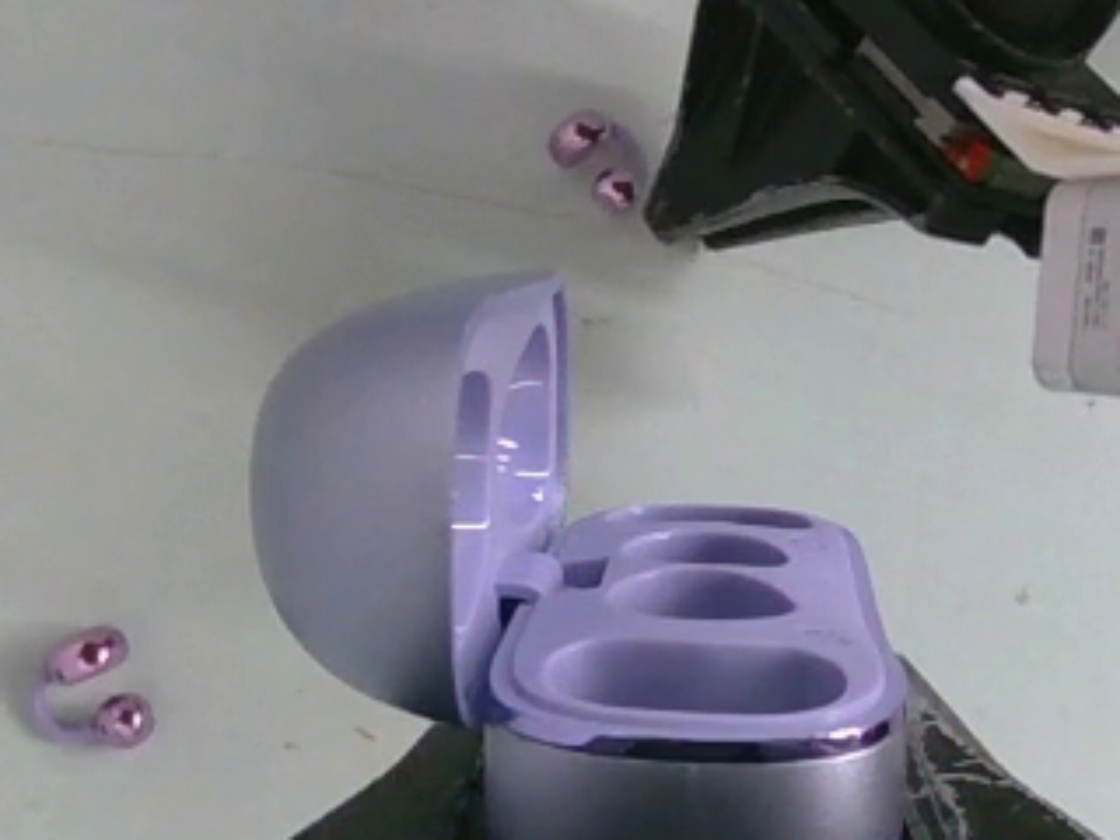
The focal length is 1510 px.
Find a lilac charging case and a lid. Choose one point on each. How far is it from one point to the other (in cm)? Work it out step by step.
Lilac charging case: pixel (649, 642), depth: about 10.1 cm
Lid: pixel (414, 428), depth: about 9.1 cm
Gap in the image plane: about 1.9 cm
Depth gap = 10.1 - 9.1 = 1.0 cm
Total distance = sqrt(gap in the image plane^2 + depth gap^2) = sqrt(1.9^2 + 1.0^2) = 2.1 cm
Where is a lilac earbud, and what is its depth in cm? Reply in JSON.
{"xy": [92, 649], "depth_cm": 34.8}
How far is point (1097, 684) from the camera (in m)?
0.420
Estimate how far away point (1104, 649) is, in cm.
42.4
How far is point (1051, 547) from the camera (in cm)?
43.0
